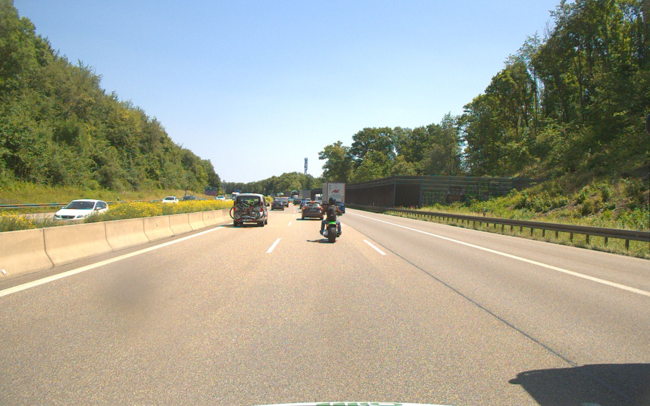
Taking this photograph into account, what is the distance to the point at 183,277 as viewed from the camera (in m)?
11.0

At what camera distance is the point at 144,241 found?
59.9 feet

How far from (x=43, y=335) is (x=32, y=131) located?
6439cm

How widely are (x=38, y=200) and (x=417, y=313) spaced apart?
58796 millimetres

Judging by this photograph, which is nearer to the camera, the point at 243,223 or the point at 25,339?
the point at 25,339

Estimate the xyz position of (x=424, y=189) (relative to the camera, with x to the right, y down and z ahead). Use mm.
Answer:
(11975, -1275, 69796)

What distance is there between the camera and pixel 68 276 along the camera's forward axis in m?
10.9

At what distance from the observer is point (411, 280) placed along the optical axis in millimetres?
10970

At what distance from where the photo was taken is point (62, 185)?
2804 inches

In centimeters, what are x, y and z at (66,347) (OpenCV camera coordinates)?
(-273, 146, 567)

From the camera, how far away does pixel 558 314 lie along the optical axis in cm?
780

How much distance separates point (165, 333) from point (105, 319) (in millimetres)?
1221

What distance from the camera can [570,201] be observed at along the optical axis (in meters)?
47.0

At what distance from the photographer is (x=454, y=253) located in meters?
17.0

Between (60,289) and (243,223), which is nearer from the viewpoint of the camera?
(60,289)

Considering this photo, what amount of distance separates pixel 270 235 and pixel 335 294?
49.5 feet

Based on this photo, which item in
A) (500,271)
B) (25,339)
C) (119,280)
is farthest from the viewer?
(500,271)

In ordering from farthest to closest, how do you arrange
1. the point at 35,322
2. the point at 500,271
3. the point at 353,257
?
the point at 353,257
the point at 500,271
the point at 35,322

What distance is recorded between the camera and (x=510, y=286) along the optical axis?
408 inches

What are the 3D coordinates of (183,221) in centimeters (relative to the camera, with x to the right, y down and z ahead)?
(-660, 94, 2468)

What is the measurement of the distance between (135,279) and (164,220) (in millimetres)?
11113

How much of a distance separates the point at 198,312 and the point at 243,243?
1212cm

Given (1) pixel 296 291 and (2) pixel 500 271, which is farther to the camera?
(2) pixel 500 271
